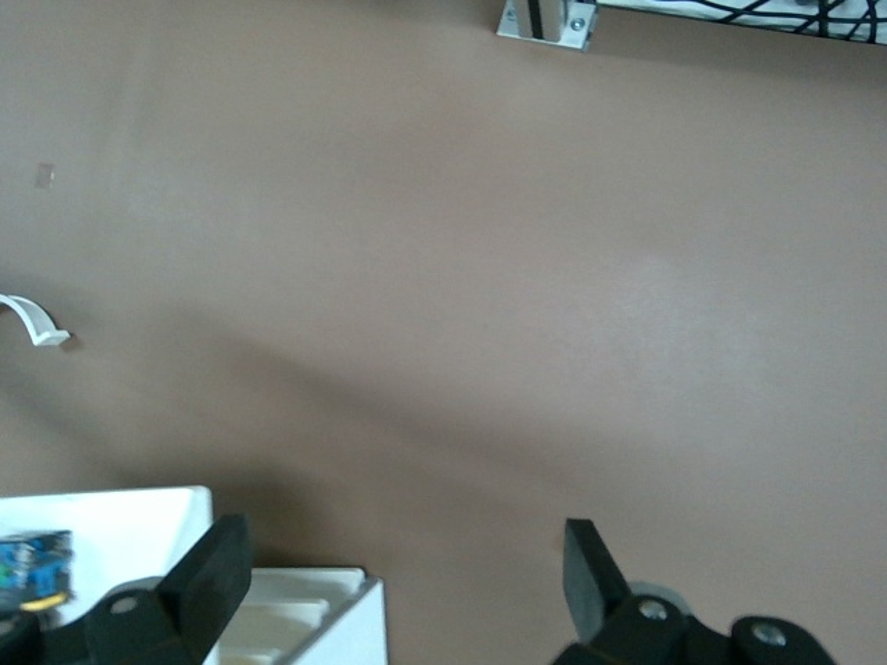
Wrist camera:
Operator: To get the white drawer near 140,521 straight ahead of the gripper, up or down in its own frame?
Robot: Down
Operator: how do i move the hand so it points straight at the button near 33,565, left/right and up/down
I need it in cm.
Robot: 21.8cm to the left and 8.4cm down
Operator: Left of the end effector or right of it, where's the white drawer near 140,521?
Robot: Left
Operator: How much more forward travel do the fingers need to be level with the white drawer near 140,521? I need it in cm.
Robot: 13.6cm
